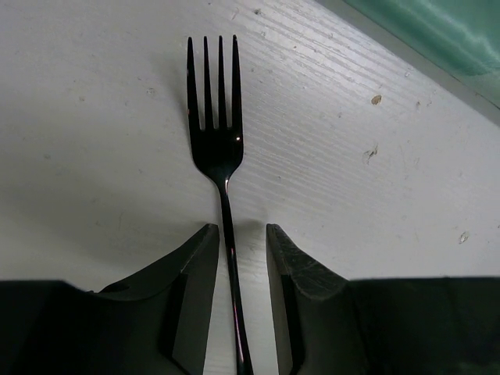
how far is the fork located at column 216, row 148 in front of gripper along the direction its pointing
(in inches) The fork located at column 216, row 148 lies ahead of the gripper tips, along the gripper axis, by 0.8 in.
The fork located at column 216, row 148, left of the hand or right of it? Measured against the claw, the fork located at column 216, row 148 lies left.
